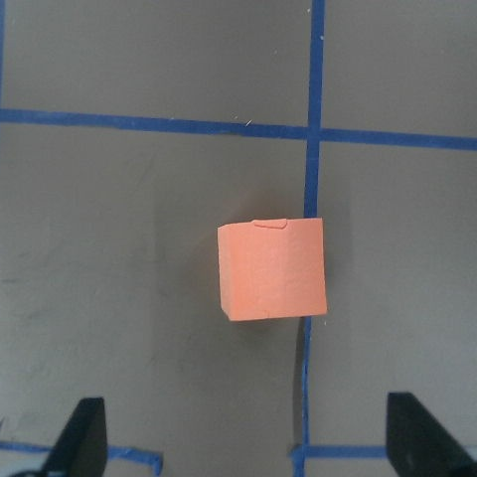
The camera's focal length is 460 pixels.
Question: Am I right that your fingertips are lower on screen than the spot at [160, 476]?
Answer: No.

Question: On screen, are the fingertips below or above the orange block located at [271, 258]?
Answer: Below.

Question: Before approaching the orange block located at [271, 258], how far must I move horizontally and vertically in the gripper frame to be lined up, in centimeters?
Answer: 2.6 cm to the right, 3.3 cm up.

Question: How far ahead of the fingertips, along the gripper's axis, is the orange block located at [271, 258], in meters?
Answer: 0.127 m.

